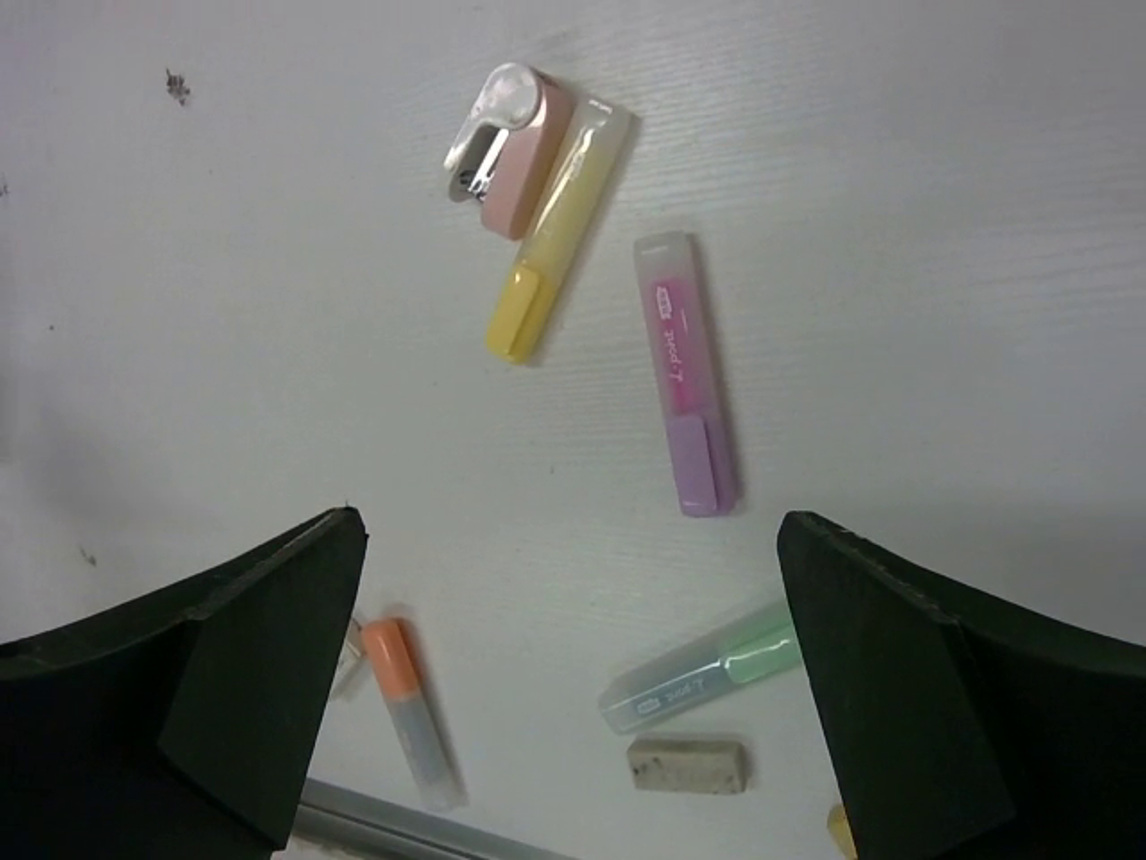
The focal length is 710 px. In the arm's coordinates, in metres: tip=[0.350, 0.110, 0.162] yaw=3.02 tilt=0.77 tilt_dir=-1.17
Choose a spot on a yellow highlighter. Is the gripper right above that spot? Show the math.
Yellow highlighter: at (595, 138)
Where the gripper would land: (740, 404)
Offset right in the image: about -0.059 m
Offset up in the image: about 0.106 m
Image right, in the arm's axes = (cos(yaw), sin(yaw)) = (cos(3.02), sin(3.02)) = (-0.993, 0.121)
Image up, in the arm's axes = (-sin(yaw), cos(yaw)) = (-0.121, -0.993)
Move = offset right * image right + offset up * image up = -0.059 * (-0.993, 0.121) + 0.106 * (-0.121, -0.993) = (0.046, -0.112) m
New position = tip + move = (0.350, 0.110) + (0.046, -0.112) = (0.396, -0.002) m
Length of the move = sqrt(0.046^2 + (-0.112)^2) = 0.121 m
Lined up (within 0.02 m)? 0.121 >= 0.02, so no
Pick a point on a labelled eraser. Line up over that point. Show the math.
Labelled eraser: at (663, 762)
Where the gripper would land: (740, 404)
Offset right in the image: about -0.028 m
Offset up in the image: about -0.171 m
Image right, in the arm's axes = (cos(yaw), sin(yaw)) = (cos(3.02), sin(3.02)) = (-0.993, 0.121)
Image up, in the arm's axes = (-sin(yaw), cos(yaw)) = (-0.121, -0.993)
Move = offset right * image right + offset up * image up = -0.028 * (-0.993, 0.121) + (-0.171) * (-0.121, -0.993) = (0.048, 0.166) m
New position = tip + move = (0.350, 0.110) + (0.048, 0.166) = (0.398, 0.276) m
Length of the move = sqrt(0.048^2 + 0.166^2) = 0.173 m
Already lined up (within 0.02 m)? 0.173 >= 0.02, so no
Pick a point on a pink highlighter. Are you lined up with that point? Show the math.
Pink highlighter: at (667, 264)
Where the gripper would land: (740, 404)
Offset right in the image: about -0.030 m
Offset up in the image: about 0.056 m
Image right, in the arm's axes = (cos(yaw), sin(yaw)) = (cos(3.02), sin(3.02)) = (-0.993, 0.121)
Image up, in the arm's axes = (-sin(yaw), cos(yaw)) = (-0.121, -0.993)
Move = offset right * image right + offset up * image up = -0.030 * (-0.993, 0.121) + 0.056 * (-0.121, -0.993) = (0.023, -0.059) m
New position = tip + move = (0.350, 0.110) + (0.023, -0.059) = (0.373, 0.051) m
Length of the move = sqrt(0.023^2 + (-0.059)^2) = 0.063 m
Lined up (within 0.02 m)? 0.063 >= 0.02, so no
